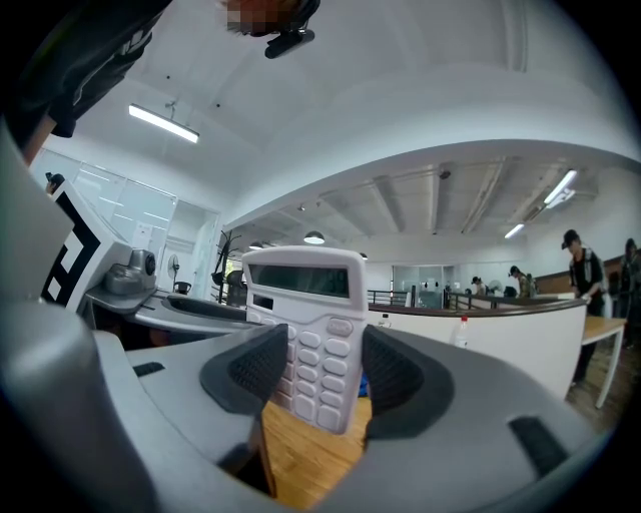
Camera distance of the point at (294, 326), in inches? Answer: The depth is 4.0 inches.
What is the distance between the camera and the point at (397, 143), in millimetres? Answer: The point at (397, 143) sits about 1006 millimetres away.
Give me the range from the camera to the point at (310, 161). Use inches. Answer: It's about 63.5 inches away.
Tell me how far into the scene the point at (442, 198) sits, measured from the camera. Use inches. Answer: About 125.5 inches from the camera.
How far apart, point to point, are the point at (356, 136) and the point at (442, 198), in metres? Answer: About 3.364 metres apart.
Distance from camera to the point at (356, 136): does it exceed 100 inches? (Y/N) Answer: N.
